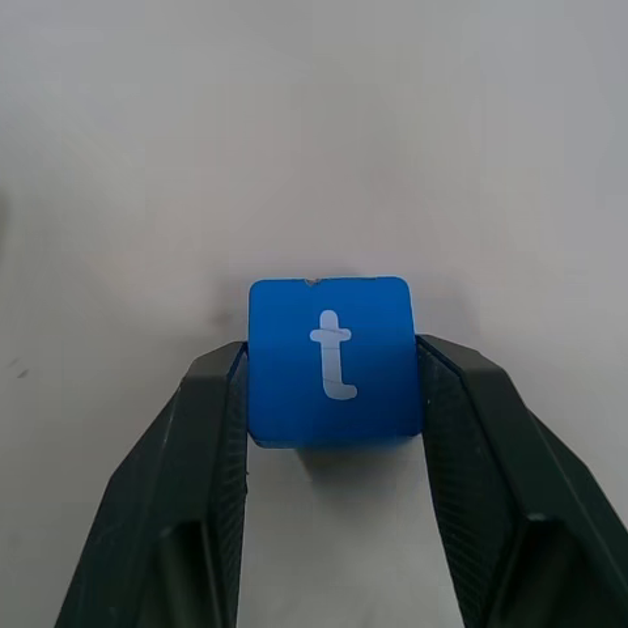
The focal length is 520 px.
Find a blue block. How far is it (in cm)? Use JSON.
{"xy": [334, 380], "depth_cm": 9.4}
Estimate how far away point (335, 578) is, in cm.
9.2
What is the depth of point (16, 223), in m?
0.122
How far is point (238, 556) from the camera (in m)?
0.077
